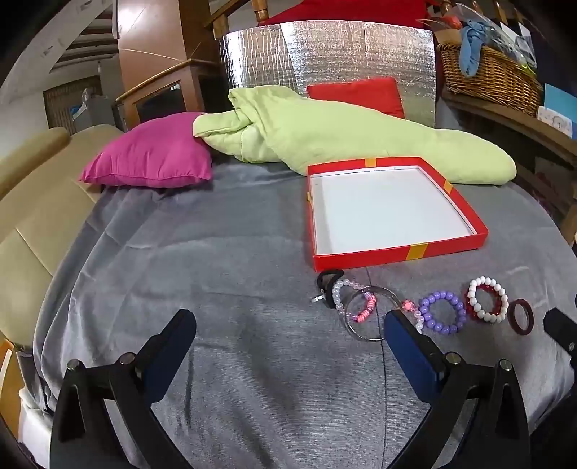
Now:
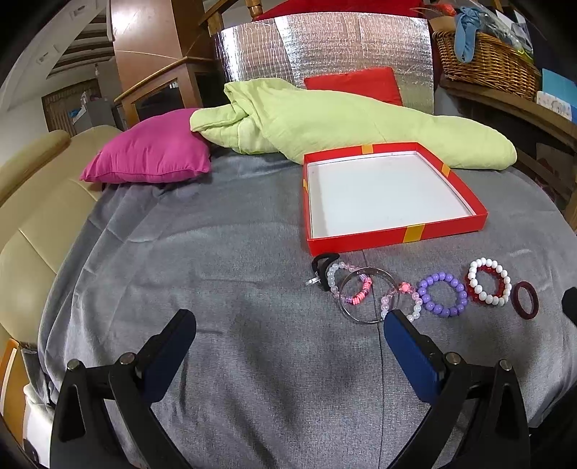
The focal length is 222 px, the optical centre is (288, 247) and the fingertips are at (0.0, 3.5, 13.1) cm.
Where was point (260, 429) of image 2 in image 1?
[267, 443]
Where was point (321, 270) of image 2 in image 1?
[327, 287]
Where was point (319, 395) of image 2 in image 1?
[325, 410]
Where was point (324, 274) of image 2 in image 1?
[329, 291]
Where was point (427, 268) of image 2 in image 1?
[429, 286]
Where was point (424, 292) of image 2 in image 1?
[425, 310]
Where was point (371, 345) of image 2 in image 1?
[375, 361]
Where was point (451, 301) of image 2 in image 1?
[451, 318]
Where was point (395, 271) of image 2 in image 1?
[398, 289]
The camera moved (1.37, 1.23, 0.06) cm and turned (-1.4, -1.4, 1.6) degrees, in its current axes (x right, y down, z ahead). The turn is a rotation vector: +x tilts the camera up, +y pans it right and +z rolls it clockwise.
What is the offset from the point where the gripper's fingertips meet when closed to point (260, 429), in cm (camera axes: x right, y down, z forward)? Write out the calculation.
Match in image 1: (267, 443)
Lens distortion: too large to triangulate
Estimated depth: about 13.7 cm
Right of the camera: about -2.3 cm
Down from the camera: about 15.2 cm
From the fingertips = (right, down, depth) - fingertips = (-2.3, 15.2, 13.7) - (0.0, 3.5, 13.1) = (-2.3, 11.7, 0.6) cm
Is that point where the fingertips would close? no
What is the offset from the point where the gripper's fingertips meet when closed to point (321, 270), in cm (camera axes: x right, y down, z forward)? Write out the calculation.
Match in image 1: (327, 287)
Lens distortion: too large to triangulate
Estimated depth: about 24.4 cm
Right of the camera = (x - centre x) * depth / focal length = (321 - 288) * 24.4 / 222 = 3.6 cm
Down from the camera = (y - centre y) * depth / focal length = (270 - 247) * 24.4 / 222 = 2.5 cm
From the fingertips = (right, down, depth) - fingertips = (3.6, 2.5, 24.4) - (0.0, 3.5, 13.1) = (3.6, -1.0, 11.3) cm
Is that point where the fingertips would close? no
